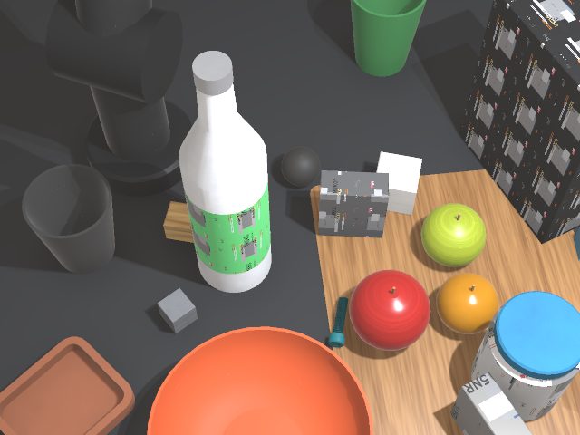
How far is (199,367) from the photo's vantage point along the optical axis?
2.697 feet

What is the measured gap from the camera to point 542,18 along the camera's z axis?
804mm

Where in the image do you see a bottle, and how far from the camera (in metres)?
(226, 183), 0.744 metres

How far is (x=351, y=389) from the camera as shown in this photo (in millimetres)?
804

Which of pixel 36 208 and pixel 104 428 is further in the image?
pixel 36 208

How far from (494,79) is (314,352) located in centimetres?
32.6

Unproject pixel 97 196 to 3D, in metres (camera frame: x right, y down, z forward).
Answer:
(-0.195, -0.022, 0.900)

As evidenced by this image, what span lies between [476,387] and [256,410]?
0.205 meters

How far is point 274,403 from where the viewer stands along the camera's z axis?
0.839 metres

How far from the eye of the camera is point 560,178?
0.848 m

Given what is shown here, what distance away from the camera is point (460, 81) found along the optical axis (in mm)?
1052

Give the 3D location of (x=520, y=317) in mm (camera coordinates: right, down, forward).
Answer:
(198, 86, 764)

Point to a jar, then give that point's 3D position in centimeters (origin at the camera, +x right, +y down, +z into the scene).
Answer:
(531, 351), at (20.3, 11.2, 74.7)

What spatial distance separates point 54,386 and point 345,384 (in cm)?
27.9

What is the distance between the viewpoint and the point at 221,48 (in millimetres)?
1081

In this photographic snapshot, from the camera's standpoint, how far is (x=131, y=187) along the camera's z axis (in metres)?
0.948

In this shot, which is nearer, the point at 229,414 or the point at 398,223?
the point at 229,414

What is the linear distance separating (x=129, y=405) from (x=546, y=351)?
379mm
